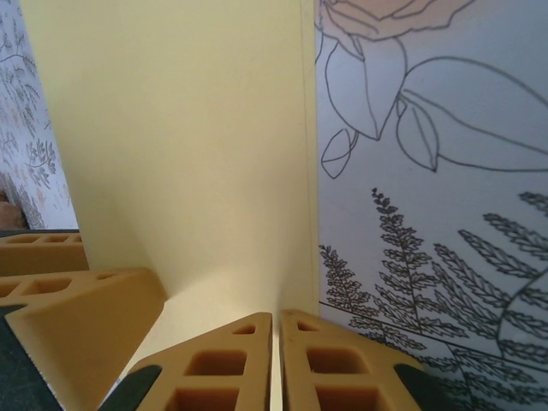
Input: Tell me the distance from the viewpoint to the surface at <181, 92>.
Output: About 3.2 inches.
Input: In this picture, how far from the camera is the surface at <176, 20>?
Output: About 3.0 inches.
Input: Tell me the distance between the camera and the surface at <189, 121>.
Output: About 3.3 inches.
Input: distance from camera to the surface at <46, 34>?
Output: About 3.7 inches.
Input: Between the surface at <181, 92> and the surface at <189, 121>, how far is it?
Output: About 0.3 inches.
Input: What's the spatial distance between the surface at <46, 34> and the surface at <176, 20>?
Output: About 1.8 inches.
